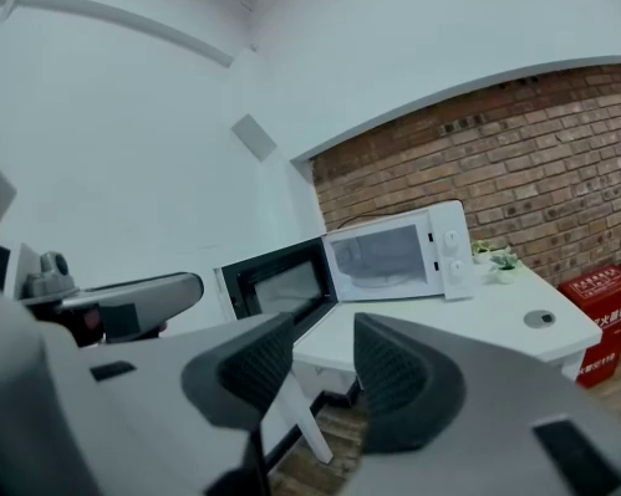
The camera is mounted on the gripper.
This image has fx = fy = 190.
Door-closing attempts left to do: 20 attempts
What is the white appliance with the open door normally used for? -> Heating food
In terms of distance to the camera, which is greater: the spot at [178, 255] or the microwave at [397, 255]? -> microwave at [397, 255]
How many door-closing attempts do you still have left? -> I have 20 attempts left.
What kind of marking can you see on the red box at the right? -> The red box has white printed writing on it.
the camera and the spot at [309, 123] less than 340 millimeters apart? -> Nope.
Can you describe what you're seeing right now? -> I see a white microwave with its door open on a white table, with small potted plants beside it, a brick wall behind and my gripper's fingers in front.
